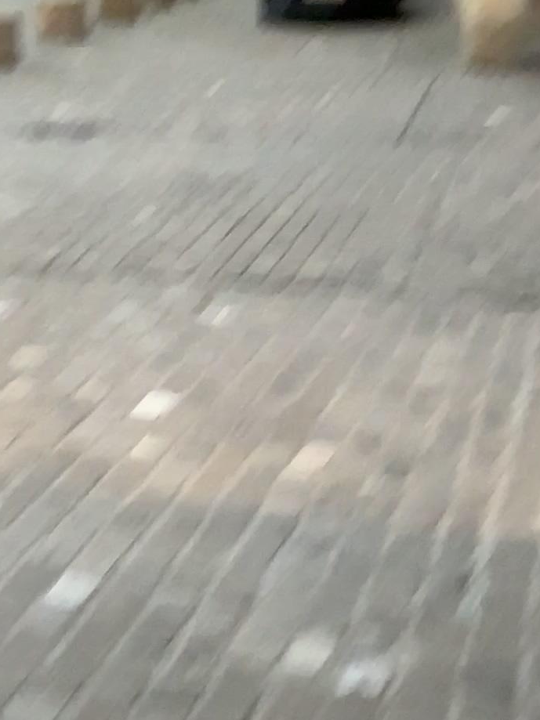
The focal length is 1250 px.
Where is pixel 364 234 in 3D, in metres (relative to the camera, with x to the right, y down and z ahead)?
(0.36, -0.47, 4.66)

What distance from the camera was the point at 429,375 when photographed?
11.9ft

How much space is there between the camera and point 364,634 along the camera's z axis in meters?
2.37

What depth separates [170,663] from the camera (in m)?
2.29

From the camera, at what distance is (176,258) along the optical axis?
450cm

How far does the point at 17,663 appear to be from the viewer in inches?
90.7

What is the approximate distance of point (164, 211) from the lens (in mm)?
4848

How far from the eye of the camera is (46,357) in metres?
3.77

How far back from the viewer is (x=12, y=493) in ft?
9.79

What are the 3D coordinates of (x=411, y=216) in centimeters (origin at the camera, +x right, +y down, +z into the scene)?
(55, -56, 480)

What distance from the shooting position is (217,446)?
3198mm
